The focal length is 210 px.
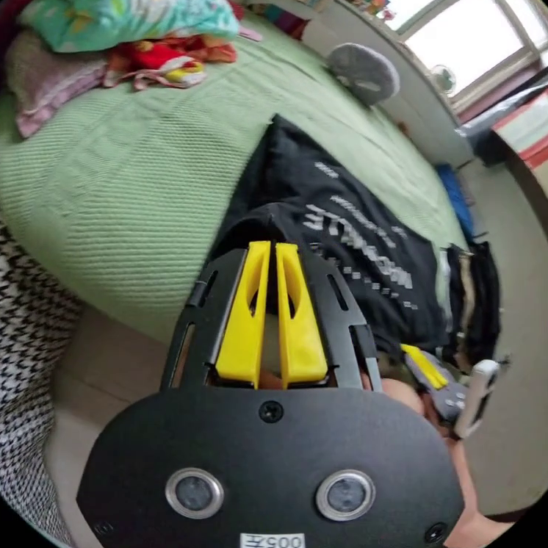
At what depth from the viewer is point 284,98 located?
40.2 cm

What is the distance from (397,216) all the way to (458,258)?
0.323 meters

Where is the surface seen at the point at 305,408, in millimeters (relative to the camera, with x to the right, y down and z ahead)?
(9, 38, 51)

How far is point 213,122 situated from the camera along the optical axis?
264 mm

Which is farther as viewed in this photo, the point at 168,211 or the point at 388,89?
the point at 388,89

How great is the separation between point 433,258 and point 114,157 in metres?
0.747

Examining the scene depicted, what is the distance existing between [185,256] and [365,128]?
0.809m

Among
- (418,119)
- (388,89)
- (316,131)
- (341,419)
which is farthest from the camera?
(418,119)

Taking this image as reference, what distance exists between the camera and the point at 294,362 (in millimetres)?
68

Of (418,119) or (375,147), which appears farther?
(418,119)

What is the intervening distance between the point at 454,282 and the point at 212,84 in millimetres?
839

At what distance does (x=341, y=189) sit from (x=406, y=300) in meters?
0.269

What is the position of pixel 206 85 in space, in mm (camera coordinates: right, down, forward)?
(-133, -364, 283)

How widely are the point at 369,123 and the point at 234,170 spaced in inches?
33.11

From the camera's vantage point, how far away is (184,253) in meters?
0.216

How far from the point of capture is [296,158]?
31.4cm

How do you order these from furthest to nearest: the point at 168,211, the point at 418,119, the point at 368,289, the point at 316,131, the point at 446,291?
the point at 418,119, the point at 446,291, the point at 316,131, the point at 368,289, the point at 168,211

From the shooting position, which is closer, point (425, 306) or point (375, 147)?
point (425, 306)

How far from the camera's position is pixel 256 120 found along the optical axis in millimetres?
311

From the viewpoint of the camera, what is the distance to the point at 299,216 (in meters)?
0.286

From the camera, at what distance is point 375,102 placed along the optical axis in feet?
2.691

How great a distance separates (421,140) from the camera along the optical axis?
1.220 metres

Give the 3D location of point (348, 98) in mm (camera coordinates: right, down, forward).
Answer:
(363, -833, 722)
